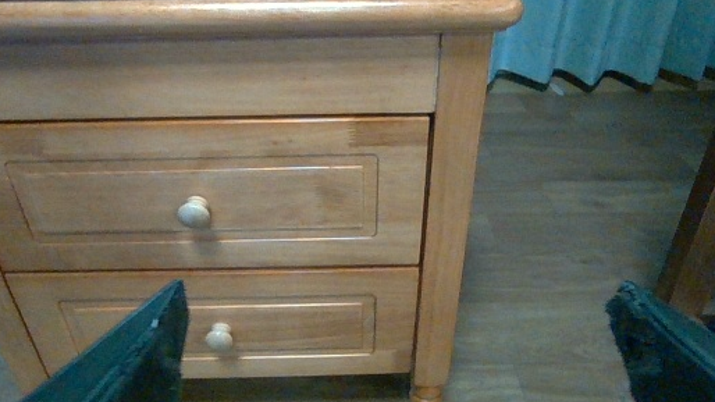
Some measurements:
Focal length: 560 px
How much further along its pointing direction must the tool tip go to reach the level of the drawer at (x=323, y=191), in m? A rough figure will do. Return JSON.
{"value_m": 0.32}
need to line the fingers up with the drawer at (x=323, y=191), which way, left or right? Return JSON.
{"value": "left"}
